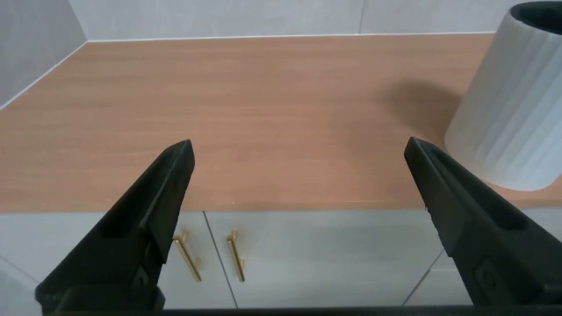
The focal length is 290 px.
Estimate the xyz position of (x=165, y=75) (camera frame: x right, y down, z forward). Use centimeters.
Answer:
(-26.8, -19.7, 66.5)

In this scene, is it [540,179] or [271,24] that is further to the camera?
[271,24]

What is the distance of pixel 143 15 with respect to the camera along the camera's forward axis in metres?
0.790

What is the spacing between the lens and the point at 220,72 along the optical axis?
67.8 centimetres

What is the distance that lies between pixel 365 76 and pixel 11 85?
78.3 centimetres

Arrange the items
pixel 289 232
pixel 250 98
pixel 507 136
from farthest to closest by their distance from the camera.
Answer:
pixel 250 98
pixel 289 232
pixel 507 136

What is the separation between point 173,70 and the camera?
68.4cm

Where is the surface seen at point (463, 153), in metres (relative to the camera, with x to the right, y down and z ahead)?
(0.272, -0.011, 0.423)

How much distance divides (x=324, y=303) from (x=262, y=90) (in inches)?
21.16

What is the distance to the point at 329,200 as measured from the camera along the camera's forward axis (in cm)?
39.3

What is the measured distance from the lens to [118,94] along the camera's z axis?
23.93 inches

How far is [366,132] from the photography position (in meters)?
0.504

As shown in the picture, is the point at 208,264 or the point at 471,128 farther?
the point at 208,264

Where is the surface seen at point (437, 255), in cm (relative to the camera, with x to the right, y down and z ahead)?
(29.7, 18.1, 53.7)

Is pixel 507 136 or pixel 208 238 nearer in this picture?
pixel 507 136

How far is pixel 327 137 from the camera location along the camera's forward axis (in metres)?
0.494

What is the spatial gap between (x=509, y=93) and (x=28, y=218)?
0.655m

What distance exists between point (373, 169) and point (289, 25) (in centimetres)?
56.2

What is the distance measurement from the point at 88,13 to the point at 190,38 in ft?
0.921

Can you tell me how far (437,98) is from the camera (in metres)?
0.586

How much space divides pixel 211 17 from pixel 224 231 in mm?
627

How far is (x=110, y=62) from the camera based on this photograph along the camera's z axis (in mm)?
725

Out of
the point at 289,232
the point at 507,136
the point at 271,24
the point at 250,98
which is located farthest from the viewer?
the point at 271,24
